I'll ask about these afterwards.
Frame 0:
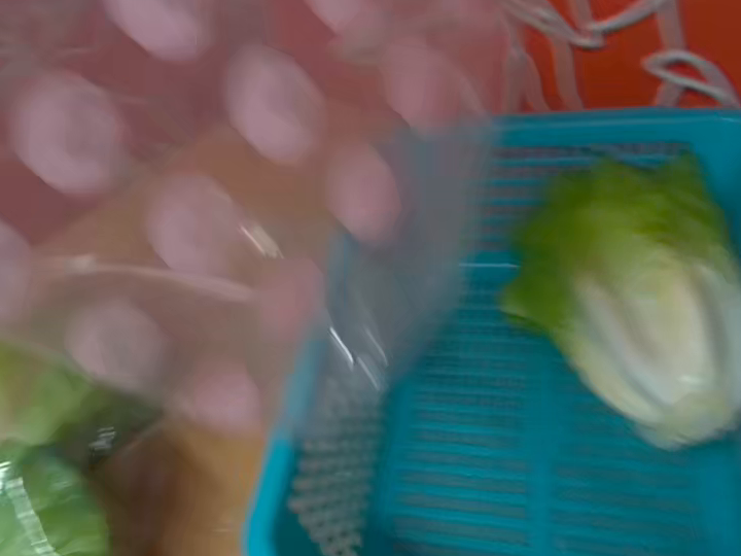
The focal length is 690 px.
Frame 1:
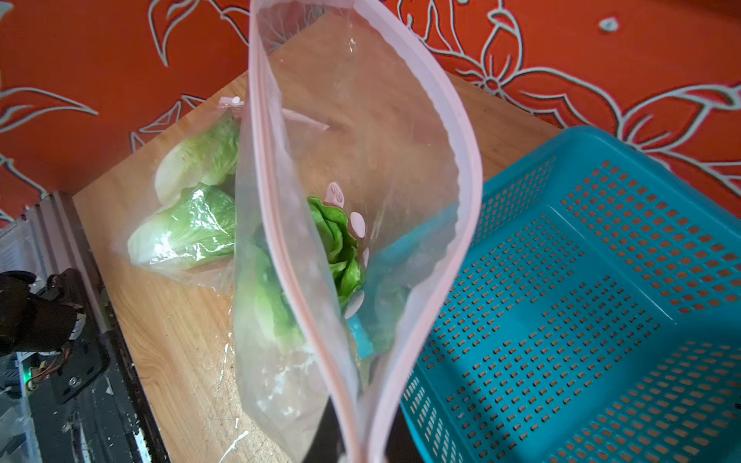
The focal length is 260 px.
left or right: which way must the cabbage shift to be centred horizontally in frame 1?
Right
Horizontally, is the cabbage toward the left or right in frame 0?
Right
